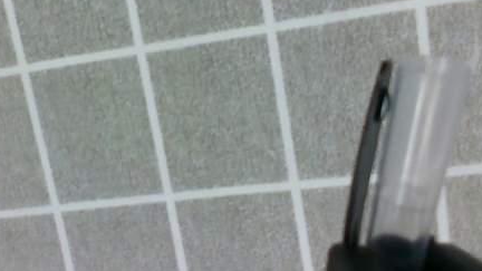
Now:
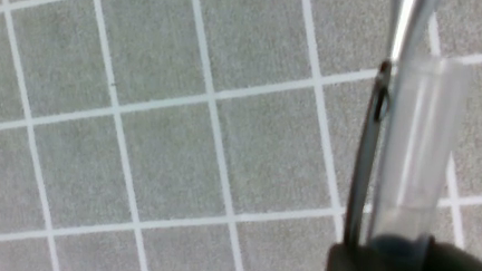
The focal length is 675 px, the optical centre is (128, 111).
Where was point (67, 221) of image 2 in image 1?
out of view
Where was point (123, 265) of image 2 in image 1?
out of view
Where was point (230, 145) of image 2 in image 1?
out of view
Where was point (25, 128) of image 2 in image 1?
out of view
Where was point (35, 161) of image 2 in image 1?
out of view
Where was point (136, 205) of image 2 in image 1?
out of view
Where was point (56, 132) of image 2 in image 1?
out of view
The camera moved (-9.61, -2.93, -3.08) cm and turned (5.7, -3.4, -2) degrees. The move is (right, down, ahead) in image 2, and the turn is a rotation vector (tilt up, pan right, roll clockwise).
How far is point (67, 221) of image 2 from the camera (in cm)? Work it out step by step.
Match in image 1: out of view, so can't triangulate
Depth by eye ≈ 28.3 cm
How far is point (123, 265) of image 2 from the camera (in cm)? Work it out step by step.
Match in image 1: out of view, so can't triangulate
Depth by eye ≈ 27.8 cm
